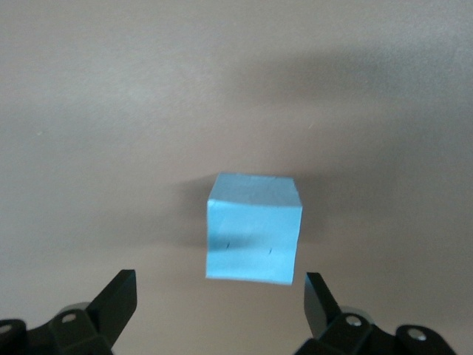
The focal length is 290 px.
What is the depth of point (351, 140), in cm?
21.3
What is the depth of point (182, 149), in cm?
22.3
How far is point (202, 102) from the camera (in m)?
0.211
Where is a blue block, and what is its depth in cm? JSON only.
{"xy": [253, 211], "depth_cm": 17.9}
